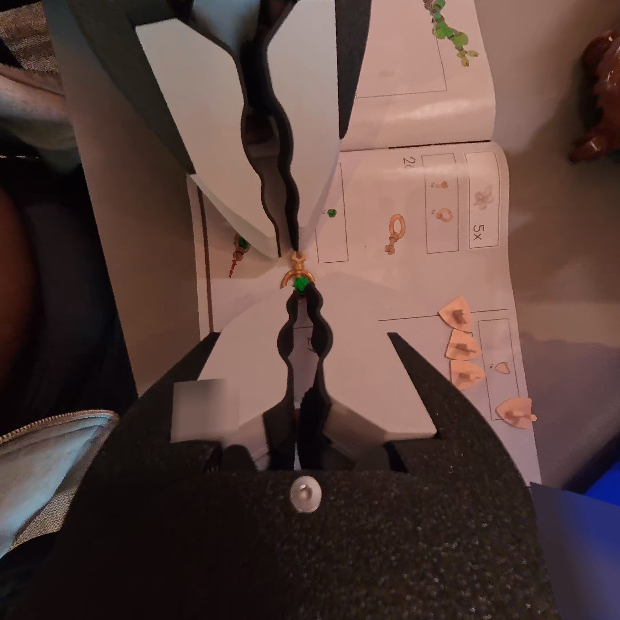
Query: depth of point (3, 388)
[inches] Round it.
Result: 7
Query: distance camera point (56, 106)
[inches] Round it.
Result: 8
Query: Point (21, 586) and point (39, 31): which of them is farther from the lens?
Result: point (39, 31)
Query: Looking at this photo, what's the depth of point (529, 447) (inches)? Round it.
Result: 6
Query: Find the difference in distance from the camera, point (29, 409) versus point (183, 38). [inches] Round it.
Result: 5
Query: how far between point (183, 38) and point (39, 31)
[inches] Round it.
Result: 59
